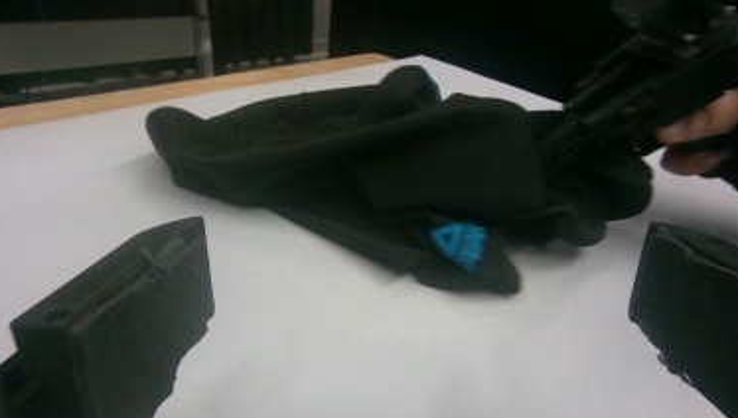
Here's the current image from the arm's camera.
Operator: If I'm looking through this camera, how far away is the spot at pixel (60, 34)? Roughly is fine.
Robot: 145 cm
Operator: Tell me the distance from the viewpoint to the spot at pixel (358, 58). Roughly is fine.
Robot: 72 cm
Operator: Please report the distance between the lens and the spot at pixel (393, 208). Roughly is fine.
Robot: 28 cm
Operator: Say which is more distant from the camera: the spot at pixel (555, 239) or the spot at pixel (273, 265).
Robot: The spot at pixel (555, 239)
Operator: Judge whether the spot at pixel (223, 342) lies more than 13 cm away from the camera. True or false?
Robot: True
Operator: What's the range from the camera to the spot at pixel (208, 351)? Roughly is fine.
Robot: 20 cm
